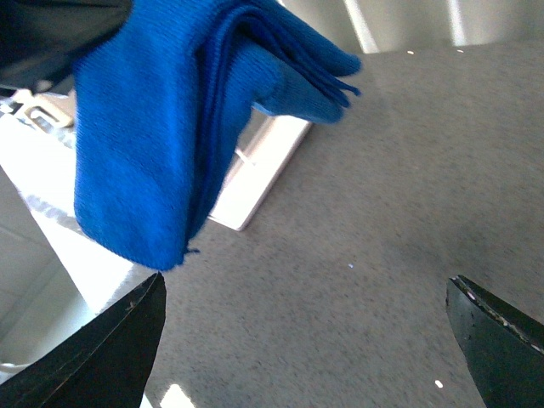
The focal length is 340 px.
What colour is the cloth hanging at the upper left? The cloth is blue.
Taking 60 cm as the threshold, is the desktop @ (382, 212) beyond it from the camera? no
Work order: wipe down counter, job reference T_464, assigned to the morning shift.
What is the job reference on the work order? The job reference is T_464.
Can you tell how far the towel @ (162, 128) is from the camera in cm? 15.4 cm, roughly.
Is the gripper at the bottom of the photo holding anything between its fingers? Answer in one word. No
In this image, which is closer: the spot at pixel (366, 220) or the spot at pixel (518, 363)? Pretty sure it's the spot at pixel (518, 363).
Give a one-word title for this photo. Countertop
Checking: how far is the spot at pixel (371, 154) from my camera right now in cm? Depth: 49.4 cm.
